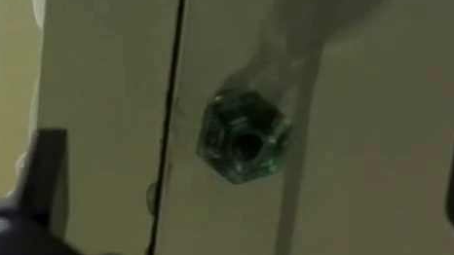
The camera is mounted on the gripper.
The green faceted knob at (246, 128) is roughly 2.8 cm across.
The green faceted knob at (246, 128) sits 23.4 cm from the camera.
